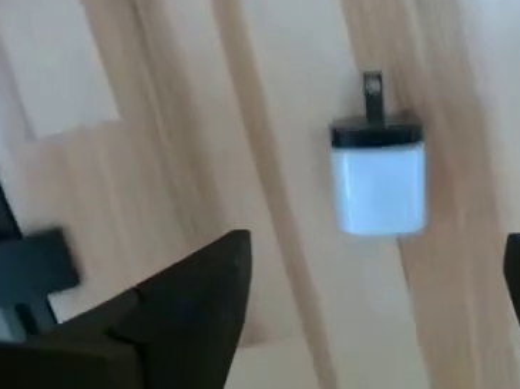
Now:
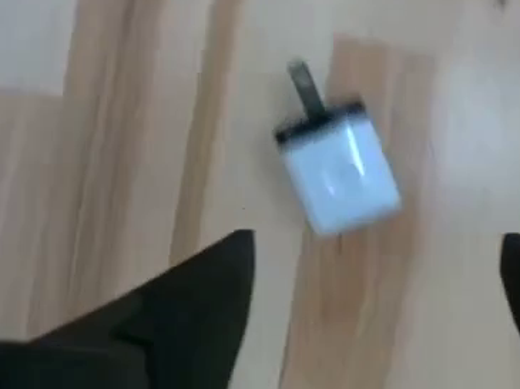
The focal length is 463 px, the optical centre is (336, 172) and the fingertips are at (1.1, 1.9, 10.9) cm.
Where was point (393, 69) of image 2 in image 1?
out of view
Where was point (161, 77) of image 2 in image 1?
[191, 64]
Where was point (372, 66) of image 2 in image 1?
out of view
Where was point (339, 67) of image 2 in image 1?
out of view
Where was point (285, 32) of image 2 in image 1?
out of view
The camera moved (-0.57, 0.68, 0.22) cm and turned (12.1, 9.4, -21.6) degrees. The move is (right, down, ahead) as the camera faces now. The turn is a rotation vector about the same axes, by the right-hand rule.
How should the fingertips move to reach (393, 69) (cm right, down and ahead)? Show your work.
Same point in image 1: out of view, so can't triangulate
Estimated depth: about 16.2 cm
Right of the camera = (x - centre x) * depth / focal length = (393 - 336) * 16.2 / 463 = 2.0 cm
Down from the camera = (y - centre y) * depth / focal length = (69 - 172) * 16.2 / 463 = -3.6 cm
Offset = (right, down, depth) - fingertips = (2.0, -3.6, 16.2) - (1.1, 1.9, 10.9) = (0.9, -5.5, 5.3) cm
Between the fingers? no
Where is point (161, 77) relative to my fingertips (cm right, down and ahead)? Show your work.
Same point in image 1: (191, 64)
Lens distortion: small
With the camera's turn undone = (191, 64) rotated by (-12.1, -9.4, 21.6) degrees = (146, 98)
Shift in y = 98 - 77 = 21 px
Pixels from centre = 98 - 172 = -74 px
Depth = (focal length * move down - pixels from centre * move ahead) / shift = (463 * 0.68 - (-74) * 0.22) / 21 = (314.84 - (-16.28)) / 21 = 331.12 / 21 = 15.8 cm
Right of the camera = (x - centre x) * depth / focal length = (161 - 336) * 15.8 / 463 = -6.0 cm
Down from the camera = (y - centre y) * depth / focal length = (77 - 172) * 15.8 / 463 = -3.2 cm
Offset = (right, down, depth) - fingertips = (-6.0, -3.2, 15.8) - (1.1, 1.9, 10.9) = (-7.1, -5.1, 4.9) cm
Between the fingers? no
